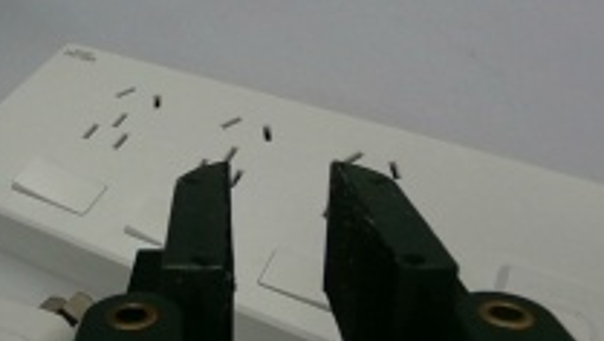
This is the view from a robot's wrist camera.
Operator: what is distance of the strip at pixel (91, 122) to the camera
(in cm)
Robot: 21.5 cm
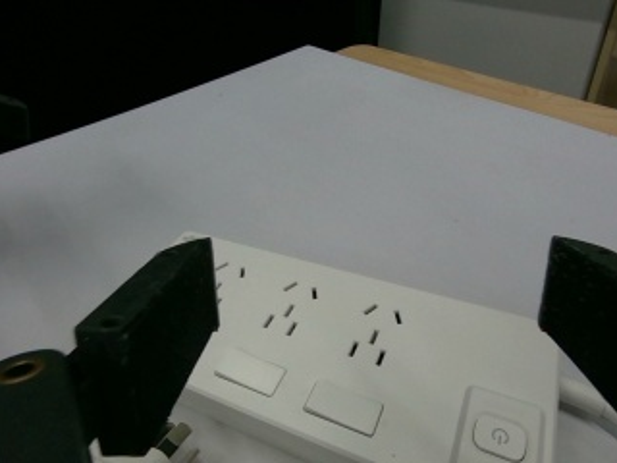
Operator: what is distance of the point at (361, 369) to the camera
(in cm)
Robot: 17.6 cm
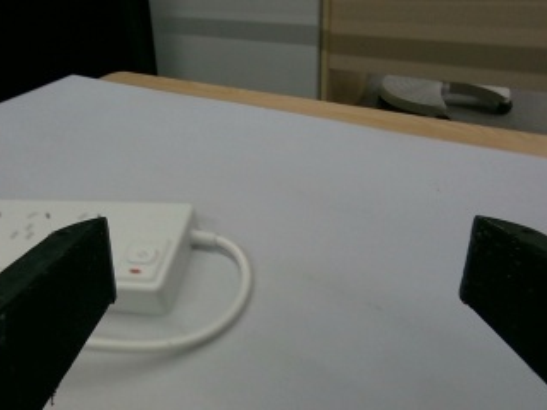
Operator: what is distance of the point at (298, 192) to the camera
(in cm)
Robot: 32.9 cm
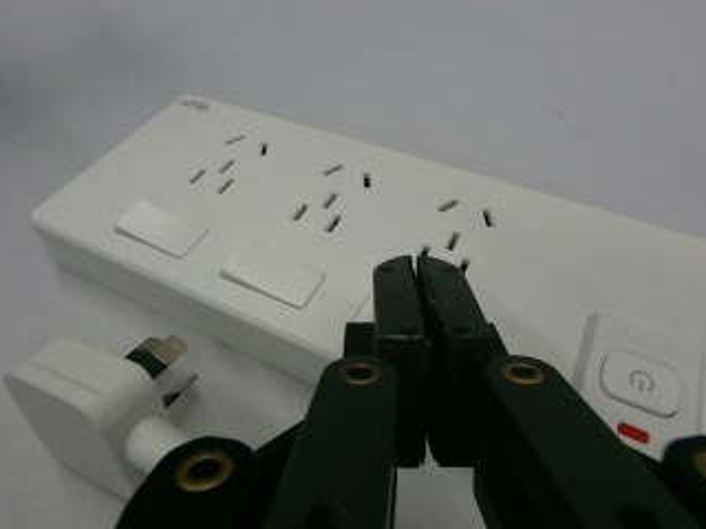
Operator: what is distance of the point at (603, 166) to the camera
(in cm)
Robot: 20.1 cm
